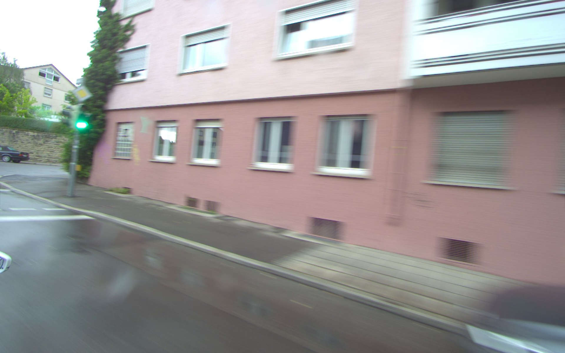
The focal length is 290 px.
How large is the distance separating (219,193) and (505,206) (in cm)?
750

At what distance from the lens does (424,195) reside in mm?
6499

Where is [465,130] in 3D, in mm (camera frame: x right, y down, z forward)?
(3909, -1128, 6257)

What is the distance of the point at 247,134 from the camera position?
9078mm

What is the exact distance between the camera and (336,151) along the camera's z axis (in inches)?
303

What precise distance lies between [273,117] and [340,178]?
2739mm

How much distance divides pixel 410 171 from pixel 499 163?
1.69 meters

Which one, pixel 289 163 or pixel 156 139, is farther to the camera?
pixel 156 139

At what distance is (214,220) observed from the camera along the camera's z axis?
8519mm

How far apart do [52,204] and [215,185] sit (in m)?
5.02

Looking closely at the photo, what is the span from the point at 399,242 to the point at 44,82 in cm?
6741

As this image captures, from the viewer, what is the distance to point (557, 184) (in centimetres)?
538

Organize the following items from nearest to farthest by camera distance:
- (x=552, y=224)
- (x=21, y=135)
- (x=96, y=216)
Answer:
1. (x=552, y=224)
2. (x=96, y=216)
3. (x=21, y=135)

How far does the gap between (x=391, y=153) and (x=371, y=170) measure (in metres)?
0.59

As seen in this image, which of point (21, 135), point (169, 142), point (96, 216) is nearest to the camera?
point (96, 216)

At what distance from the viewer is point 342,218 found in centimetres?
739

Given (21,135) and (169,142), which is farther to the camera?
(21,135)

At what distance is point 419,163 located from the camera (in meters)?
6.58

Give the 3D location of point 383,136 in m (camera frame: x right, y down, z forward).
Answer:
(2.40, -1.10, 6.99)

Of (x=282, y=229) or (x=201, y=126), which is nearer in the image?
(x=282, y=229)

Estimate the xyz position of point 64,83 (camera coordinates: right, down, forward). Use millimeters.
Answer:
(-41675, -18448, 55301)

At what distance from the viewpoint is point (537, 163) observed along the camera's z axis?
18.3ft

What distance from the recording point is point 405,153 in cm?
671
